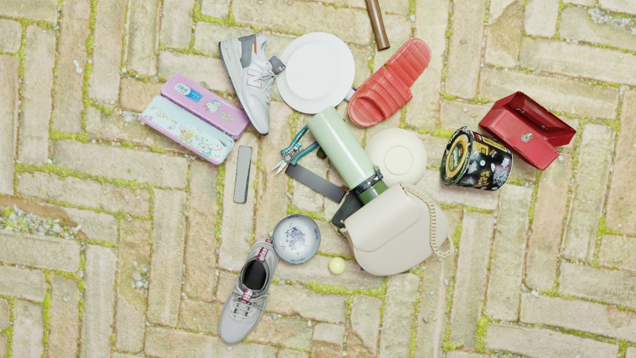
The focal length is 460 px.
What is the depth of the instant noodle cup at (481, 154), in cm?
101.1
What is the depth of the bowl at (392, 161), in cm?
103.9
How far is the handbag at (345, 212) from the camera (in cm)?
105.8
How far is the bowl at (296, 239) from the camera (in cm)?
106.6
